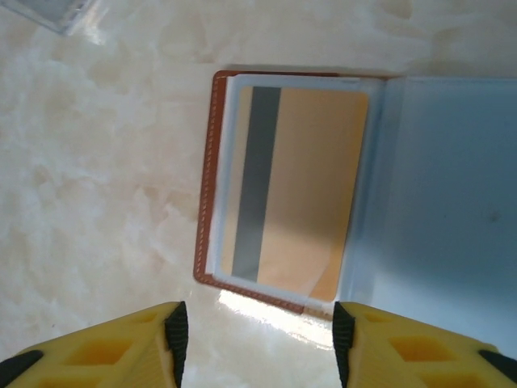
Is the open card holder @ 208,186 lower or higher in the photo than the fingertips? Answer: Higher.
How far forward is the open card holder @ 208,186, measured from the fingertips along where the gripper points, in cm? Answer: 7.1
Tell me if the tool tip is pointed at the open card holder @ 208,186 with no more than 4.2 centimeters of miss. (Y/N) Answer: Y.
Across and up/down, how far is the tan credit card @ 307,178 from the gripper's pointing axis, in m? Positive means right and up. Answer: 0.019, 0.023
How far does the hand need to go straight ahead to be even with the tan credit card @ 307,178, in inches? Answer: 2.0
